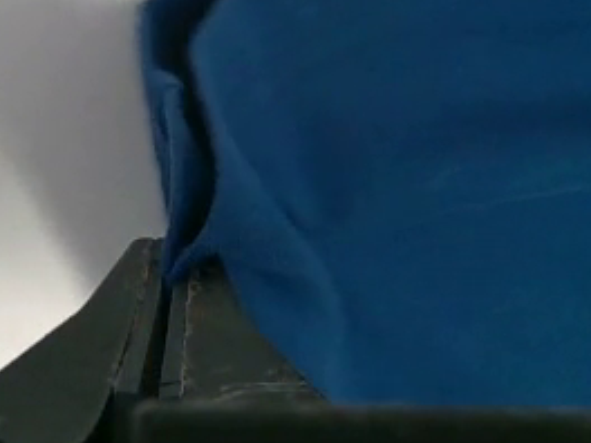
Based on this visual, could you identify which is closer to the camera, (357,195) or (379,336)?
(357,195)

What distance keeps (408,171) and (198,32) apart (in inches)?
2.71

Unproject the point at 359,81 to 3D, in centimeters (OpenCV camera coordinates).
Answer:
(1.5, -3.4, 21.2)

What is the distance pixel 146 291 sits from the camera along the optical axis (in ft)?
0.380

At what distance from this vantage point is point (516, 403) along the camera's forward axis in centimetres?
28.5

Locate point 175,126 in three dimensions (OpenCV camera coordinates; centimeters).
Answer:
(-2.6, -2.1, 19.0)

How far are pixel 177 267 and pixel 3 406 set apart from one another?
5.1cm

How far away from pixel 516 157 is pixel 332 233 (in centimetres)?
5.1

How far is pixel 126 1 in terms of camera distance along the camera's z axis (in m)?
0.187

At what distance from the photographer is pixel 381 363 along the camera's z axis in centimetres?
26.2

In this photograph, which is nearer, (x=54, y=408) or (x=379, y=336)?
(x=54, y=408)

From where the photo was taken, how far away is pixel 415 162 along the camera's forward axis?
227 mm

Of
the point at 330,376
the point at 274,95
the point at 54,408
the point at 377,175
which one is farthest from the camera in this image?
the point at 330,376

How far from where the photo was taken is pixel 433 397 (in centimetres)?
27.5

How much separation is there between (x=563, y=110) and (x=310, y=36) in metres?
0.069

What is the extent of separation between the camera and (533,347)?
0.897 ft

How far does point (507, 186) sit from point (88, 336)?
0.161 m

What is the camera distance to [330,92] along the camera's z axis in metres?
0.212

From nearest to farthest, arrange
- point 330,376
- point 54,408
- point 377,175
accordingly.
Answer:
point 54,408
point 377,175
point 330,376

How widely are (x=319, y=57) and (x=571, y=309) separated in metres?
0.115

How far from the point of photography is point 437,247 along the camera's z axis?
245 mm

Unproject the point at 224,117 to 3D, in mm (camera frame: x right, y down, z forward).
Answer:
(-16, -24, 201)

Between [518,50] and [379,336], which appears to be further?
[379,336]
